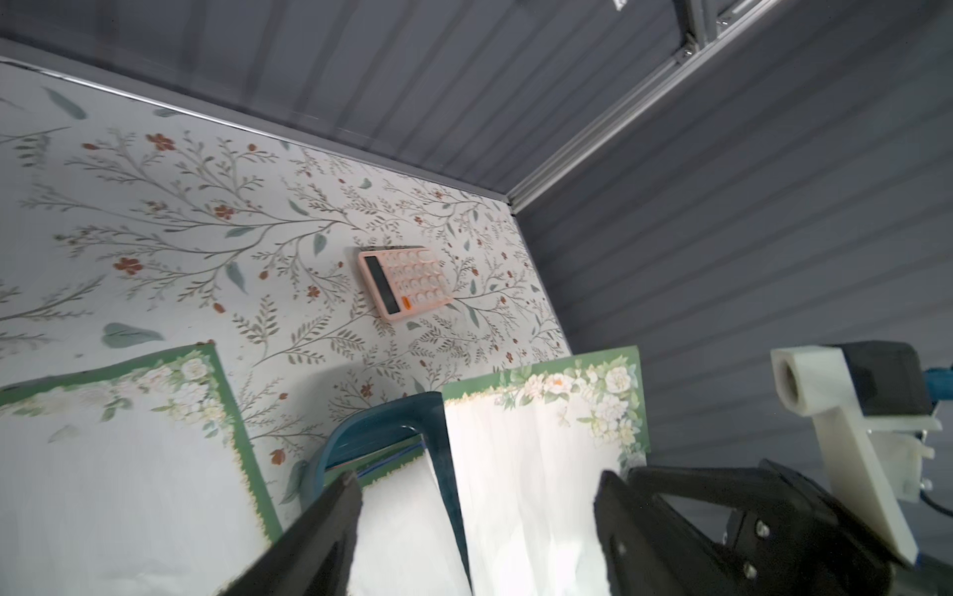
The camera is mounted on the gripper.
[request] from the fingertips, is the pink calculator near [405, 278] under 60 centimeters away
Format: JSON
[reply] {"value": true}
